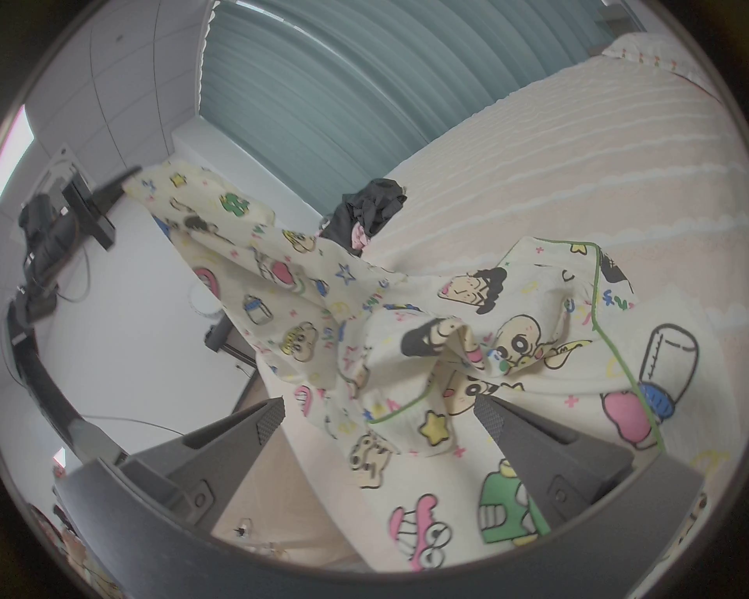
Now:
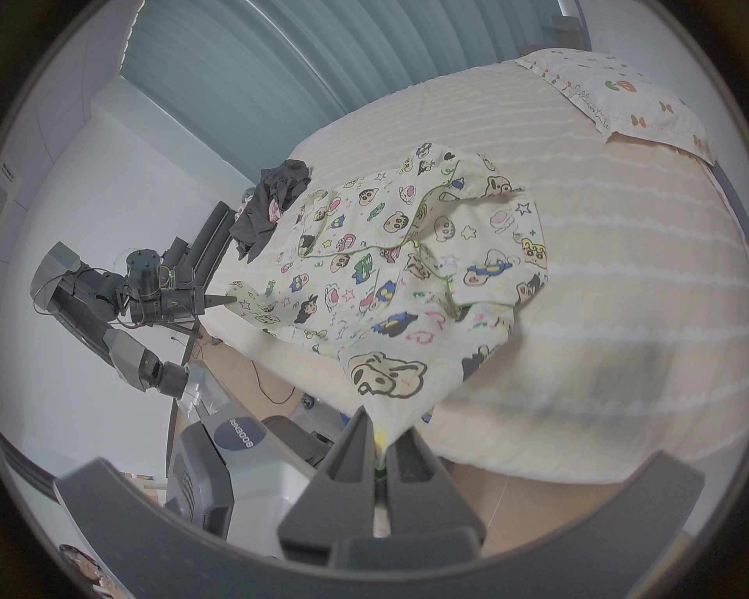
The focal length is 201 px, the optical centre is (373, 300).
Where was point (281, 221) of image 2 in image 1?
[369, 248]
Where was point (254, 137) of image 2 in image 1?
[335, 178]
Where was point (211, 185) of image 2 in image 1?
[293, 225]
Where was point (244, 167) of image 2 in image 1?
[326, 210]
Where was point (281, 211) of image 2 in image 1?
[368, 236]
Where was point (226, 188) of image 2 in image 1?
[308, 229]
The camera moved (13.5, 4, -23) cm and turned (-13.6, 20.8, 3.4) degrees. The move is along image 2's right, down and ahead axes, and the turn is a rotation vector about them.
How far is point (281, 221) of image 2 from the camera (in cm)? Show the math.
Same point in image 1: (369, 248)
Lens distortion: too large to triangulate
Estimated depth ≈ 66.9 cm
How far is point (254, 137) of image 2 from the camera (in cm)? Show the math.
Same point in image 1: (335, 178)
Lens distortion: too large to triangulate
Estimated depth ≈ 150.6 cm
